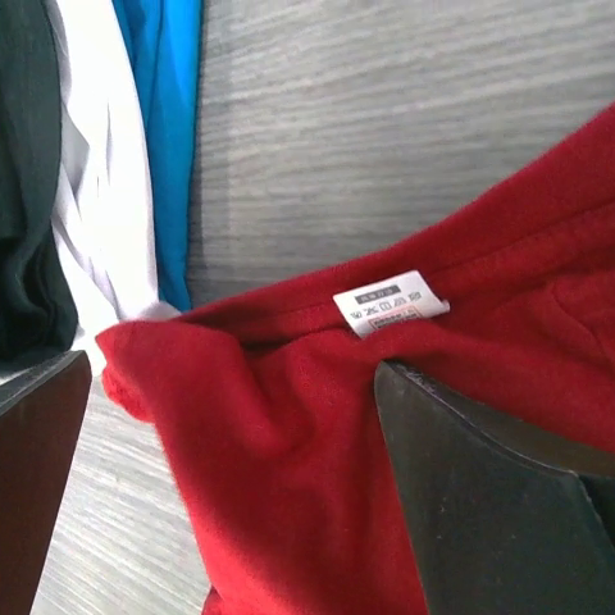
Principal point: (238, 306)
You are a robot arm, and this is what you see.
Estimate the position of the white label with respect to the gripper's fingertips: three numbers x, y, z in m, camera axes x right, y down, z forward.
Answer:
(0.047, -0.020, -0.016)
